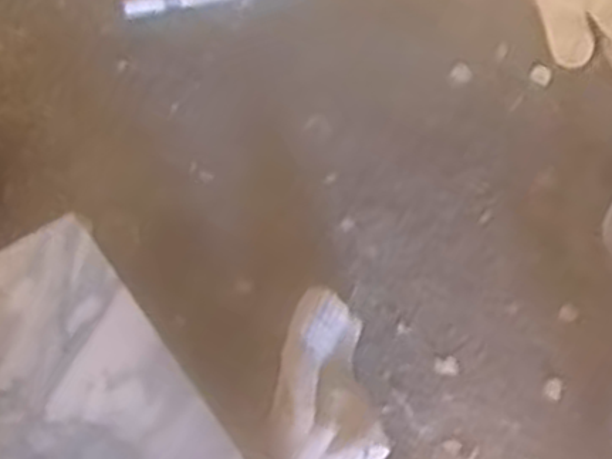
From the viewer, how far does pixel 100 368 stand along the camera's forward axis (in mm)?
565

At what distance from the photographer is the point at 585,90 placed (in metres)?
0.785

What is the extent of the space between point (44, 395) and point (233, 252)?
171 millimetres

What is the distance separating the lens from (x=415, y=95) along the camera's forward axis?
771 mm

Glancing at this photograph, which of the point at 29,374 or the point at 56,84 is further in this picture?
the point at 56,84

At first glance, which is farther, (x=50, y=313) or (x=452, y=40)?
(x=452, y=40)

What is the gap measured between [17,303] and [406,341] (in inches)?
9.53

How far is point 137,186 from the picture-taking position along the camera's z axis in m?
0.695

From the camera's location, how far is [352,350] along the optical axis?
64.7 centimetres

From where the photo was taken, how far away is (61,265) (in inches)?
22.93

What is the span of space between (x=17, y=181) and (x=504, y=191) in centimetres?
32.8

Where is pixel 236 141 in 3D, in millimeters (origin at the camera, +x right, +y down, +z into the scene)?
(-48, -60, 723)

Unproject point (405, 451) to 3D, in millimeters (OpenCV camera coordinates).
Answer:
(58, 131, 626)

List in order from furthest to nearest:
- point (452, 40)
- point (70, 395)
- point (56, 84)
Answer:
point (452, 40) → point (56, 84) → point (70, 395)

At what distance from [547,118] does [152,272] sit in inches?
12.08

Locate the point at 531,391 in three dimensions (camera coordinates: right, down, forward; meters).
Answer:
(0.139, 0.101, 0.667)

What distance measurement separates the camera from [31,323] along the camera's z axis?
0.568 meters

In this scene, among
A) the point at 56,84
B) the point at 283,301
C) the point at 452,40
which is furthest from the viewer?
the point at 452,40

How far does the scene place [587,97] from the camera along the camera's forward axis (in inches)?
30.77

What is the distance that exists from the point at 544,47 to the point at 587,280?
191 mm

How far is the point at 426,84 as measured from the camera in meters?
0.776

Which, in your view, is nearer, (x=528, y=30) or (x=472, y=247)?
(x=472, y=247)

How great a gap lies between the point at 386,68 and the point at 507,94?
88 millimetres
